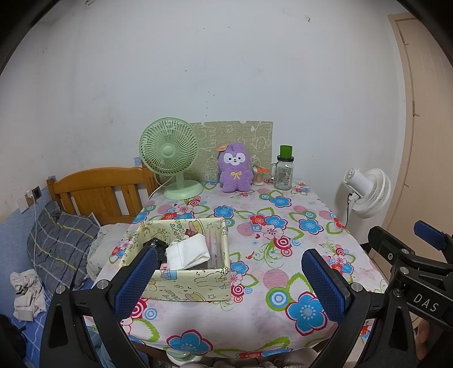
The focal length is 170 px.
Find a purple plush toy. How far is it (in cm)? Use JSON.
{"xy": [235, 167], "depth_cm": 70.8}
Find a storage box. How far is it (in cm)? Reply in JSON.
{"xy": [181, 279], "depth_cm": 24.8}
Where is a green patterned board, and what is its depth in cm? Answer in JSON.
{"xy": [235, 139], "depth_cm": 77.0}
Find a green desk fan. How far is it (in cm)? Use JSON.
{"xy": [170, 158], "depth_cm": 56.8}
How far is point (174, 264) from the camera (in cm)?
29.7
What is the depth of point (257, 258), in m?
0.396
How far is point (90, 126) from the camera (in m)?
0.670
